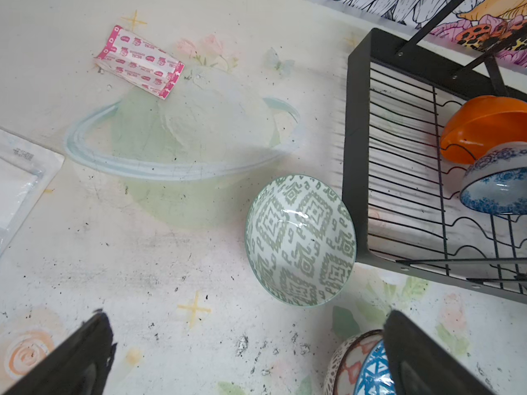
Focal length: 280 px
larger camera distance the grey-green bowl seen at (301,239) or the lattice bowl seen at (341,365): grey-green bowl
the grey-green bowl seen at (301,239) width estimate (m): 0.12
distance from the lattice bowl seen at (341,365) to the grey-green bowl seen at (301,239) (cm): 12
